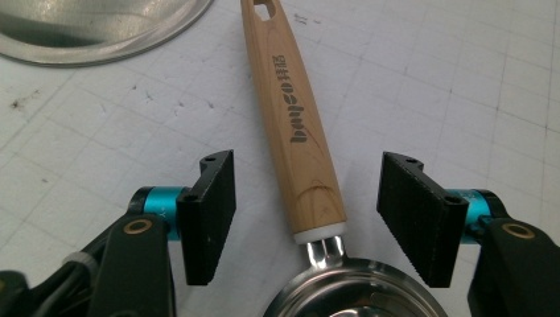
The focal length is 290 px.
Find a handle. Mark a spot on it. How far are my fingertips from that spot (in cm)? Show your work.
Where the fingertips would meet: pixel (304, 177), depth ≈ 11.4 cm
Handle: pixel (308, 182), depth ≈ 10.4 cm
Ahead = object depth − fingertip depth = 10.4 − 11.4 = -1.0 cm
Right of the fingertips ≈ 0.1 cm
Down from the fingertips ≈ 0.1 cm
Total distance = √(ahead² + right² + down²) = √((-1.0)² + 0.1² + 0.1²) = 1.0 cm
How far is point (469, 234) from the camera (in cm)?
7.1
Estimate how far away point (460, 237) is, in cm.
6.8
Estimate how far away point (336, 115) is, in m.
0.138
